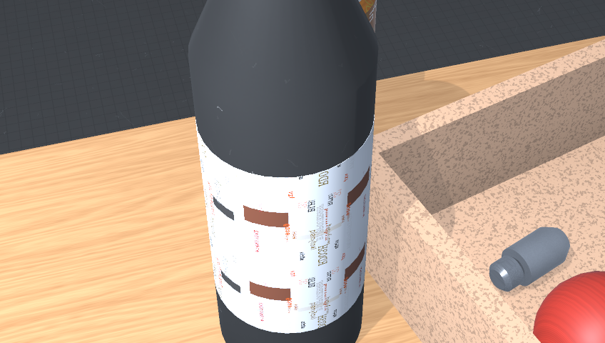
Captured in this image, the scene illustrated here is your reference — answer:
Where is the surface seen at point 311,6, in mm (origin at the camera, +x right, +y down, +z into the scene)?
(3, -59, 367)

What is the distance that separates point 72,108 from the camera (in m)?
2.002

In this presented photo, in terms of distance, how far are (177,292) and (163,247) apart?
33mm

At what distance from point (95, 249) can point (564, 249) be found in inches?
10.20

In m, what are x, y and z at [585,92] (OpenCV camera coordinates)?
(0.162, -0.045, 0.583)

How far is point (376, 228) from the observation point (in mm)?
528

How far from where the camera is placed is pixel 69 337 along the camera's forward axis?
53.4 cm

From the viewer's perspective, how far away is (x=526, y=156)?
1.956 feet

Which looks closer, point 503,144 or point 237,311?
point 237,311

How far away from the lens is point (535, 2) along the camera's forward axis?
2.218 metres

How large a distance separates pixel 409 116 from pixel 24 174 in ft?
0.789

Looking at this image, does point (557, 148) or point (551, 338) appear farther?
point (557, 148)

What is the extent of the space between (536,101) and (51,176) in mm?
289

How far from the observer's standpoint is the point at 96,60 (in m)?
2.099

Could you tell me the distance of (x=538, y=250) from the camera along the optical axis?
21.23 inches

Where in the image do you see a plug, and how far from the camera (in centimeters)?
[529,259], 53.6 centimeters

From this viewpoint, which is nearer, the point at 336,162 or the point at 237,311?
the point at 336,162

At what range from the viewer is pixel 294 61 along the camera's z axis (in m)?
0.373
